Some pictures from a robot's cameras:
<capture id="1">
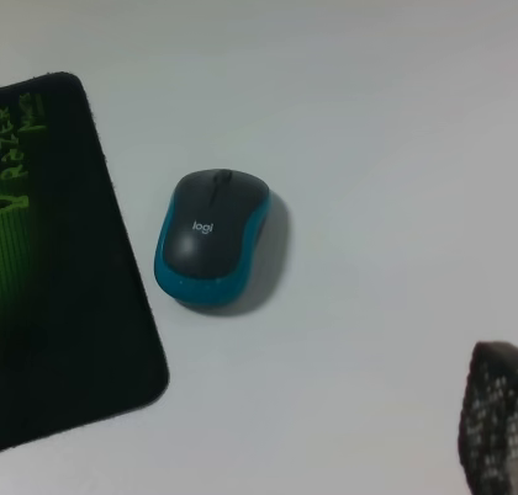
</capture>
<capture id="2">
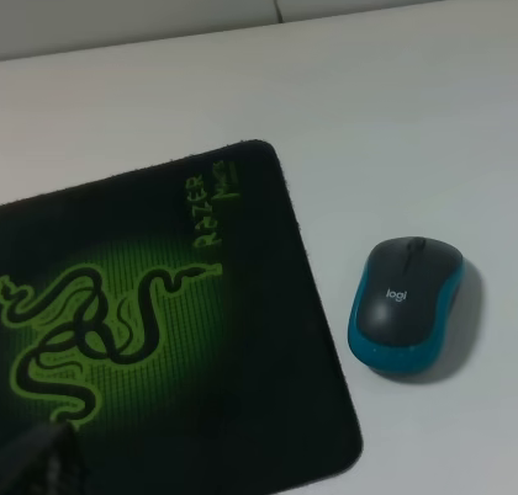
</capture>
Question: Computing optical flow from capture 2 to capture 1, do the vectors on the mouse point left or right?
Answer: Left.

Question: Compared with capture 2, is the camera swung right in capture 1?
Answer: Yes.

